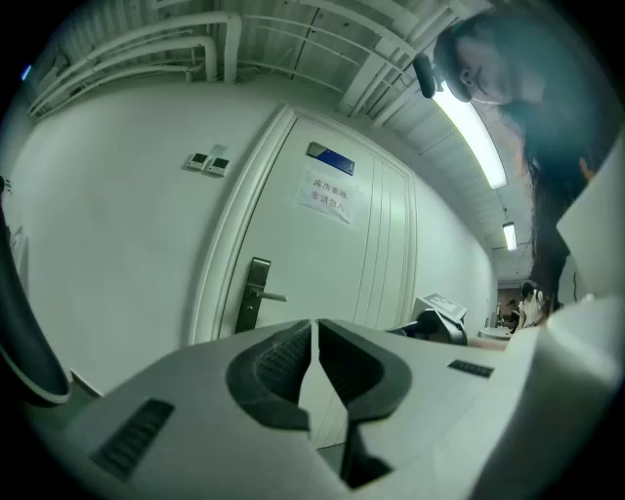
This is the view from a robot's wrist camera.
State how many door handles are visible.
There is one door handle.
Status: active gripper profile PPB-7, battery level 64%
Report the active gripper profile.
The active gripper profile is PPB-7.
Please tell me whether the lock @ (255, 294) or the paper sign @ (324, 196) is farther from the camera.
The paper sign, I'd say.
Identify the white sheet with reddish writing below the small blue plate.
It is a paper notice stuck to a door.
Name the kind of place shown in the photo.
An indoor room or corridor
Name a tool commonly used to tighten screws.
A screwdriver
